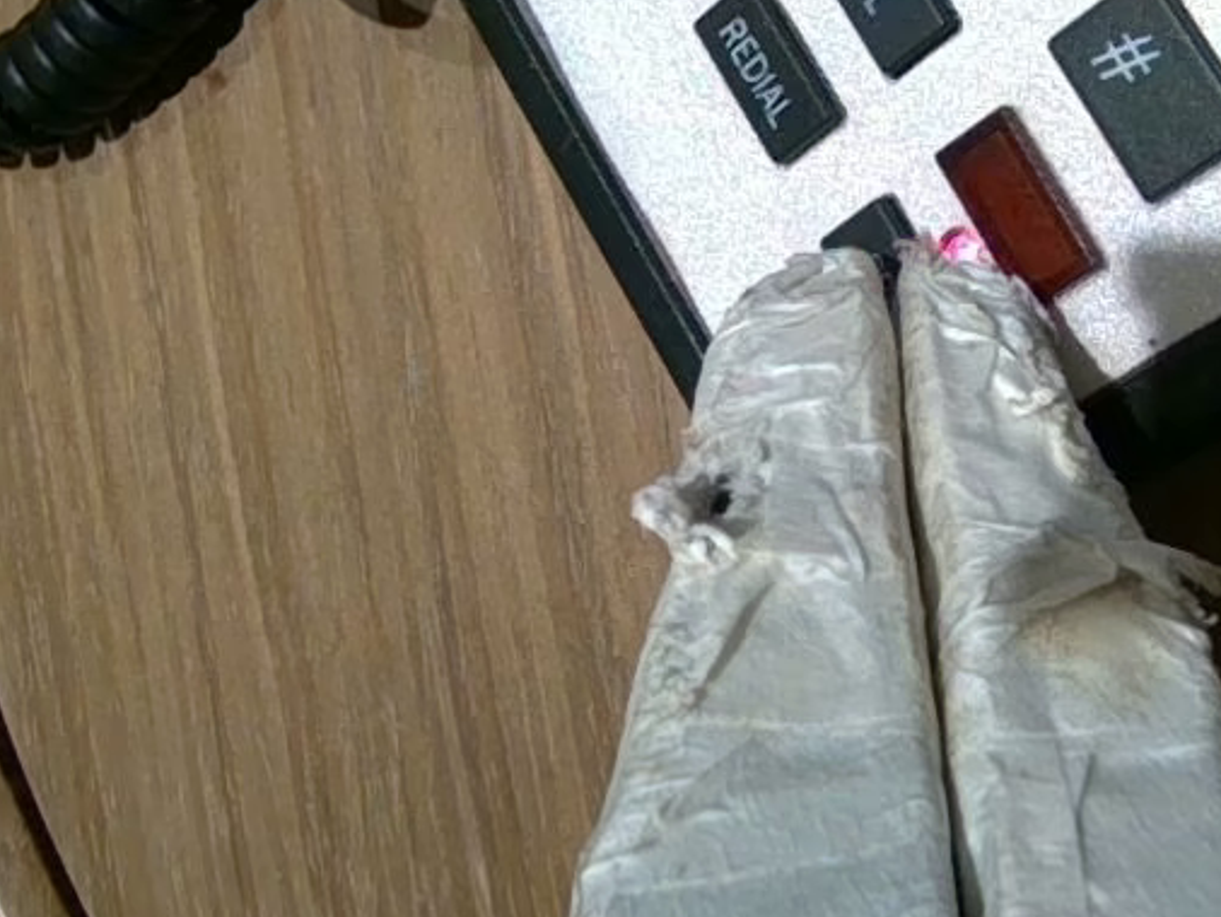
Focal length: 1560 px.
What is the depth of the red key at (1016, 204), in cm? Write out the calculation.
Actual size ~ 1.5 cm
Endpoints: (971, 129), (1066, 288)
Size in the image = sqrt((1066 - 971)**2 + (288 - 129)**2) = 185 px
Depth = focal length * actual size / size in the image = 1560 * 1.5 / 185 = 12.6 cm
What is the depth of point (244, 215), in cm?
19.9
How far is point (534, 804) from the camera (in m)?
0.189
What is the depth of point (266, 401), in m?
0.201
